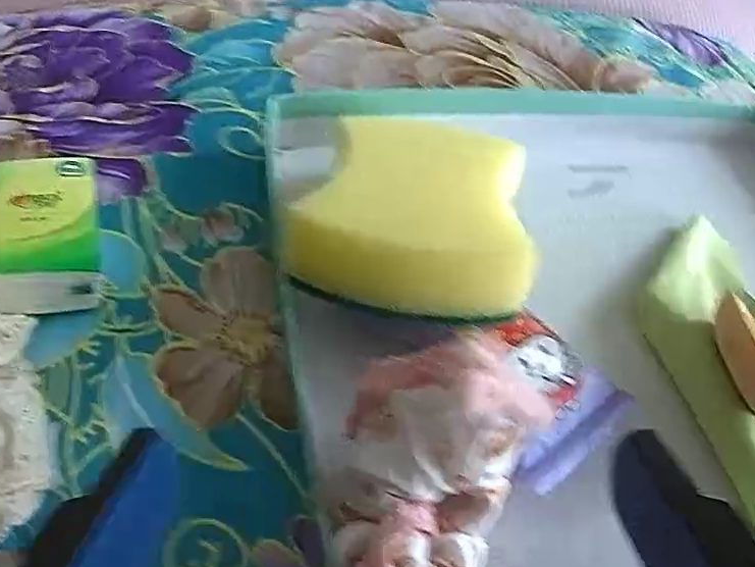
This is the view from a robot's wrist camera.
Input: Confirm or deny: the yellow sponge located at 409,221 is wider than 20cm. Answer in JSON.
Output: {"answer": false}
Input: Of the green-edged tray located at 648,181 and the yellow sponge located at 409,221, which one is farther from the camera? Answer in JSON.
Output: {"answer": "green-edged tray"}
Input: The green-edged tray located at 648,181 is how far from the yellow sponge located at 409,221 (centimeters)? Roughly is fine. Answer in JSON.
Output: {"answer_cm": 17}
